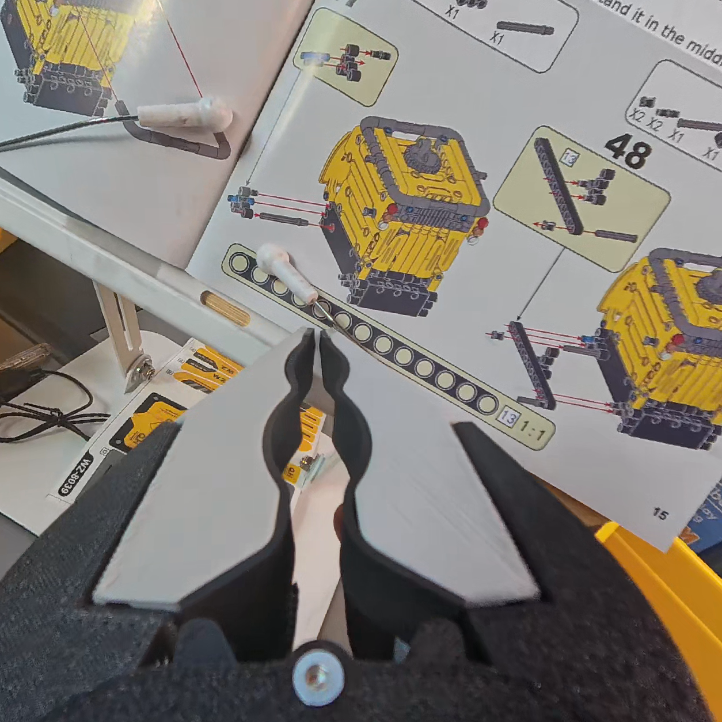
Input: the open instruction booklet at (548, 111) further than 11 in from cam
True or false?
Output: False.
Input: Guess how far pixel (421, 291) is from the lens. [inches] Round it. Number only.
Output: 6
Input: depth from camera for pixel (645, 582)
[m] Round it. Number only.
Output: 0.30
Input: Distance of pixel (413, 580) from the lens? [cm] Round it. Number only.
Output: 7
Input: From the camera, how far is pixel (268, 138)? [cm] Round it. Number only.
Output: 15
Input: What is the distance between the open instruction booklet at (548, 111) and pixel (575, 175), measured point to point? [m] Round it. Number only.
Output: 0.02
